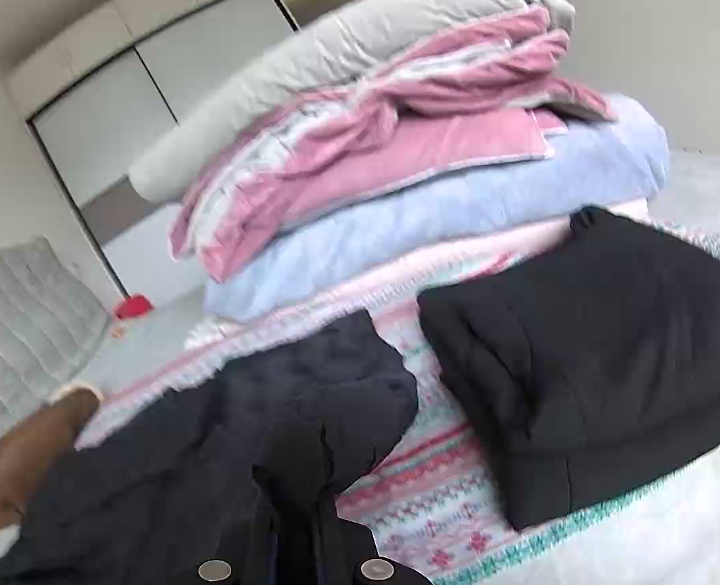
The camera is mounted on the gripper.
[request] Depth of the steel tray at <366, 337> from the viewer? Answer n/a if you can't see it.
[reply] n/a
